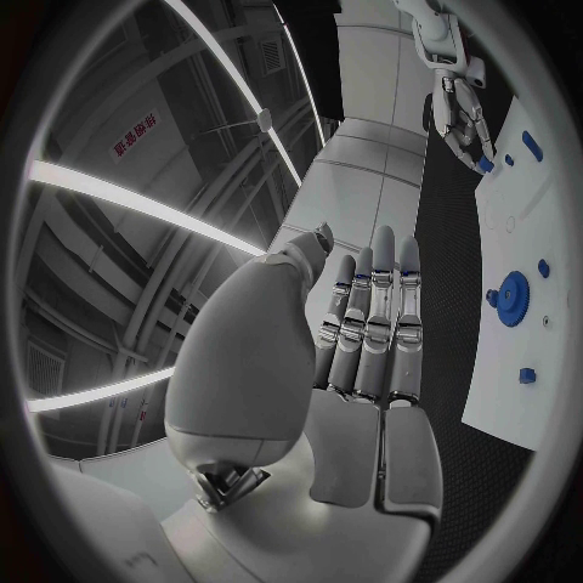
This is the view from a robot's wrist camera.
distance from point (320, 209) to point (281, 109) (feet)	8.3
distance from point (364, 210) to point (392, 167) (feet)	3.0
distance from point (160, 388) to point (205, 152) (feet)	10.5
point (320, 209) distance from viewpoint (feet)	5.4
point (344, 196) vs point (281, 109) farther	point (281, 109)
